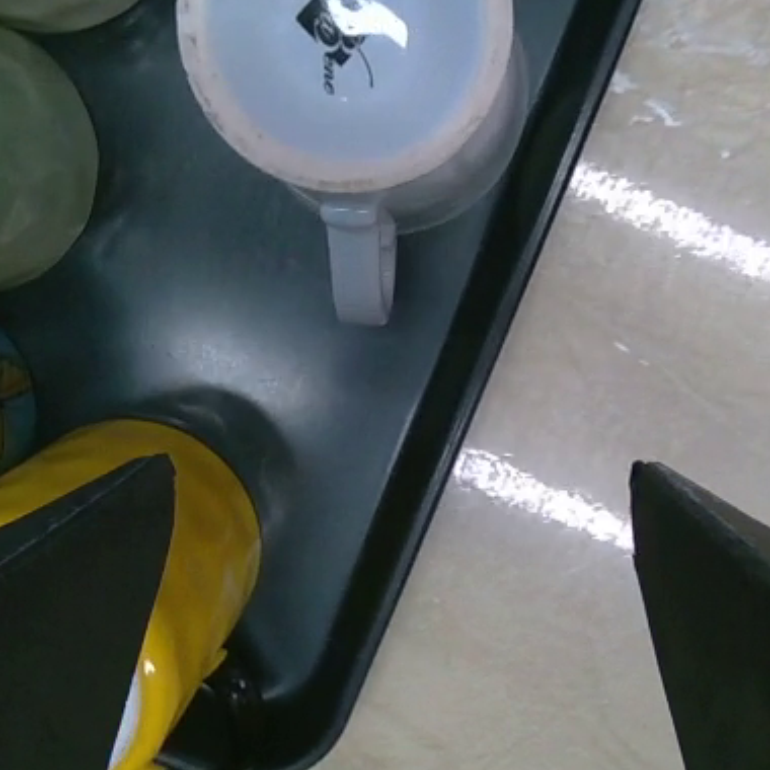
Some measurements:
Input: When the yellow mug near (211, 568) and the handle near (359, 232) are slid together sideways, which edge of the yellow mug near (211, 568) makes contact, right or left?
Output: right
Input: From the camera's view, to catch the handle near (359, 232) before it topples sideways into the yellow mug near (211, 568), put the support on its left or right side?
Output: left
